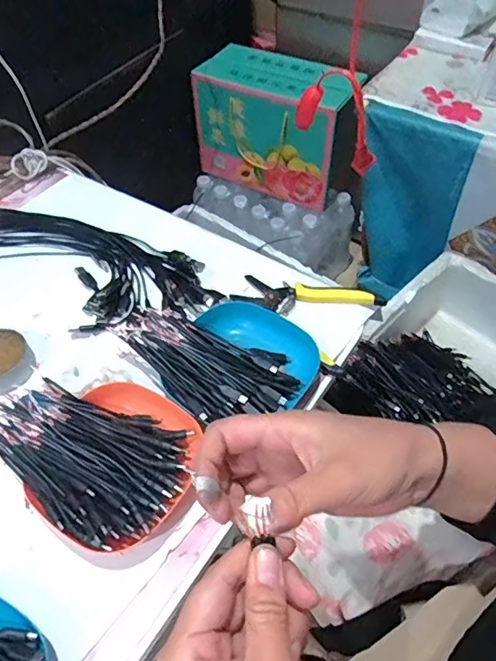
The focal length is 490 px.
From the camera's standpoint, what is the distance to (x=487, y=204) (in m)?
0.77

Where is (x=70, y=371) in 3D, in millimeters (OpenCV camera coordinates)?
(-183, 42, 504)

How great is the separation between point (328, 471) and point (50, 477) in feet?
0.83

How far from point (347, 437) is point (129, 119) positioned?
980mm

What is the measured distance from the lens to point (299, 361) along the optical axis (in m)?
0.49

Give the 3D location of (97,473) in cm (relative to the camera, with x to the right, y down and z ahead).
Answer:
(-12.4, 11.8, 40.4)

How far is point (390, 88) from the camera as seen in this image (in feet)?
2.58

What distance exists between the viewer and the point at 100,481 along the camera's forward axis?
400 mm

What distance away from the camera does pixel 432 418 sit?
0.70 meters

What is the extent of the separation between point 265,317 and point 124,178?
0.77 metres

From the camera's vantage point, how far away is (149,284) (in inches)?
22.91

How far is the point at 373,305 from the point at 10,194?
537mm

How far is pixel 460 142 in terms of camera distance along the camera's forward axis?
701mm

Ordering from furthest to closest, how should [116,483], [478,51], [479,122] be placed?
1. [478,51]
2. [479,122]
3. [116,483]

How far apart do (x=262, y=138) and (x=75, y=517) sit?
84.1 cm

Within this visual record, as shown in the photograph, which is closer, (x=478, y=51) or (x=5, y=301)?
(x=5, y=301)

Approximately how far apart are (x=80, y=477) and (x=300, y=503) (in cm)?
22.1

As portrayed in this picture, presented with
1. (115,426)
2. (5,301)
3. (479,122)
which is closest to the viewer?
(115,426)

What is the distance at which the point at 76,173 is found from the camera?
0.73 meters

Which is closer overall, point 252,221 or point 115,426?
point 115,426

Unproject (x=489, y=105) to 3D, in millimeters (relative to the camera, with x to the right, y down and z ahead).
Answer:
(365, -340, 739)

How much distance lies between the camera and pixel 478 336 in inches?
36.76

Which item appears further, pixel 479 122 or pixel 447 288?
pixel 447 288
